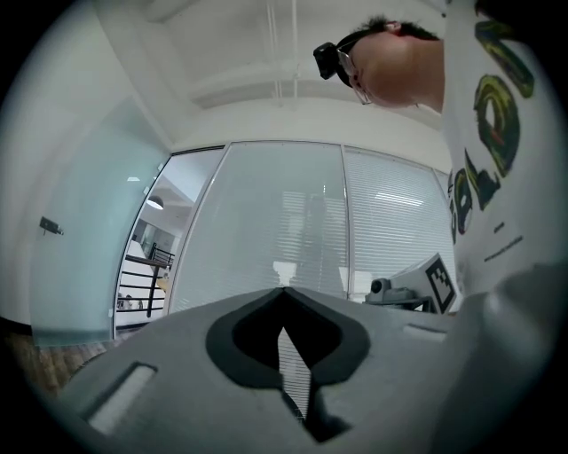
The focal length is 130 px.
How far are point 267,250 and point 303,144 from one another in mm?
995

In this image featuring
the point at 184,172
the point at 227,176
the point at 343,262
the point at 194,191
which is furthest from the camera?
the point at 194,191

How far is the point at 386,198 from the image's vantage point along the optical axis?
0.850 m

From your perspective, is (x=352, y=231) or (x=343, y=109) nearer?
(x=352, y=231)

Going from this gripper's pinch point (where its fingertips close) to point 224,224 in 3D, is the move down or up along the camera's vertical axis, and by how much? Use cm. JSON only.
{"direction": "up", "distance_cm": 4.9}

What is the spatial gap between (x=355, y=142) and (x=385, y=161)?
1.110 feet

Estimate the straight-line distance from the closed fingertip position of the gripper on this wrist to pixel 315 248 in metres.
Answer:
0.681

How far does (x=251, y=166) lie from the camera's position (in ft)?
3.463

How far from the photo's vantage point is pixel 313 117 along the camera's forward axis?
1.265 meters

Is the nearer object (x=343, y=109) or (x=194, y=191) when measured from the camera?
(x=343, y=109)

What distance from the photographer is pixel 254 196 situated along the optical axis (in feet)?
3.065

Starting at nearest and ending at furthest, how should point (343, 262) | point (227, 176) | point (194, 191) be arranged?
point (343, 262) < point (227, 176) < point (194, 191)

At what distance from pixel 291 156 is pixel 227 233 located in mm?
803

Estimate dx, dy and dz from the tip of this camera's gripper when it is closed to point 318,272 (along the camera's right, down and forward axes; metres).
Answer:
(0.191, 0.217, 0.596)

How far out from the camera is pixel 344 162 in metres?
0.993

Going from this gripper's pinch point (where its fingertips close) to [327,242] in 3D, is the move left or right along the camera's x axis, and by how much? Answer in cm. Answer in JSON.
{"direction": "right", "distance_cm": 25.7}

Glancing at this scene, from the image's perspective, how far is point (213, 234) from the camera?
849 millimetres

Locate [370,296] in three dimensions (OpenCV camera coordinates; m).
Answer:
(0.120, 0.099, 0.149)

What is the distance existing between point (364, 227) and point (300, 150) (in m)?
0.825

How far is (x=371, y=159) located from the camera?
100.5cm

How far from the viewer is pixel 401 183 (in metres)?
0.889

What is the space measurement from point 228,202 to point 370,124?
1.781 m

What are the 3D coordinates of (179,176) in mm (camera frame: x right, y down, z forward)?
(-1505, -709, 1617)

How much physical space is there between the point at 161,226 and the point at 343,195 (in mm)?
4126

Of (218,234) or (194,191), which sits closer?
(218,234)

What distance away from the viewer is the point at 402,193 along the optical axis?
85.4 cm

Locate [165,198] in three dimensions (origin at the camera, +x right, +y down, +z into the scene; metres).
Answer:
(-3.069, -0.686, 2.822)
